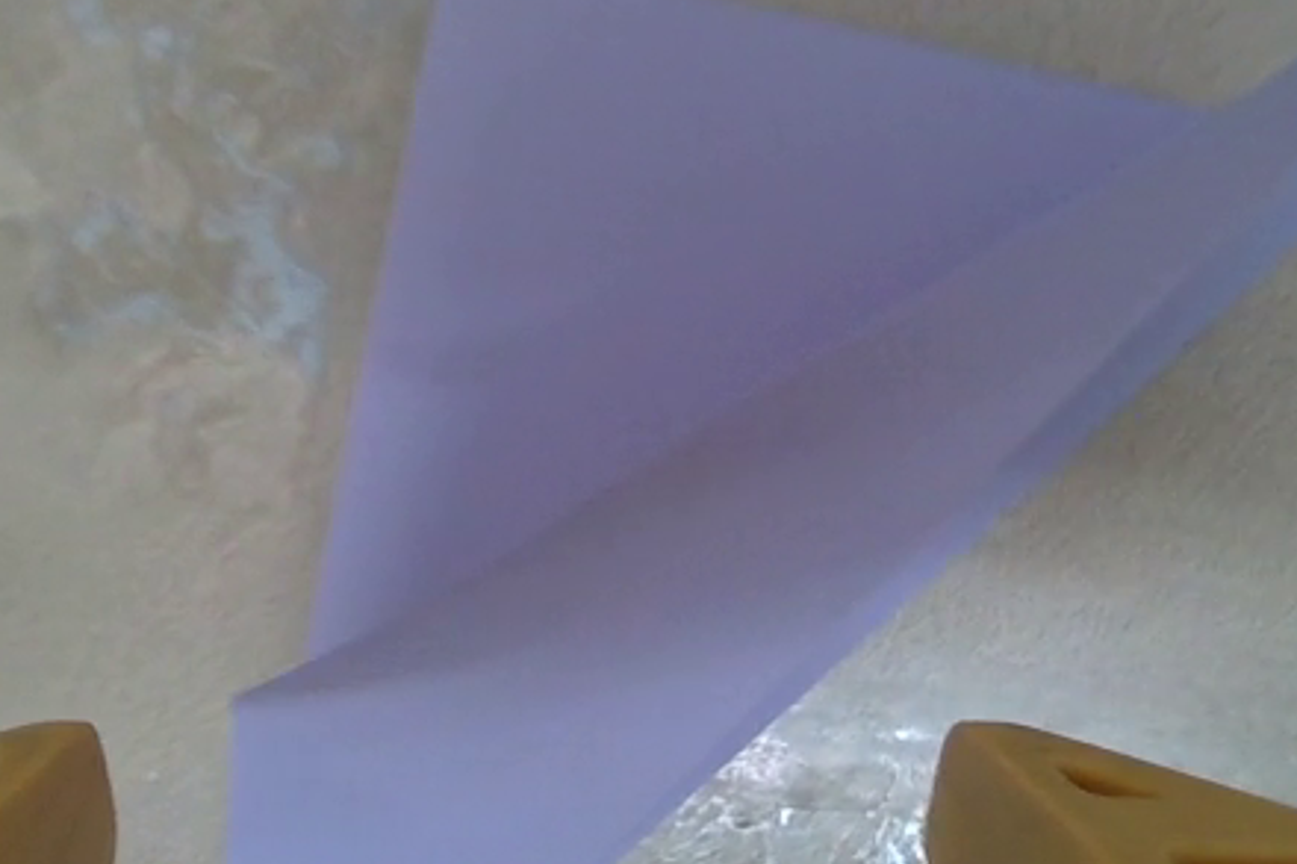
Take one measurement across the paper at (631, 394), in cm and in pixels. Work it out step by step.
Real size ~ 7.6 cm
Edge pixels: (408, 147), (855, 641)
Size in the image = sqrt((855 - 408)**2 + (641 - 147)**2) = 666 px
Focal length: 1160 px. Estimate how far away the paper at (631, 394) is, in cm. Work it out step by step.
Depth = focal length * real size / size in the image = 1160 * 7.6 / 666 = 13.2 cm
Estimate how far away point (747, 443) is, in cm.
12.9
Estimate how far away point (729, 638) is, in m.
0.135
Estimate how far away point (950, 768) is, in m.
0.091
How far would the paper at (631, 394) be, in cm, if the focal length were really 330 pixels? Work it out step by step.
Depth = focal length * real size / size in the image = 330 * 7.6 / 666 = 3.8 cm
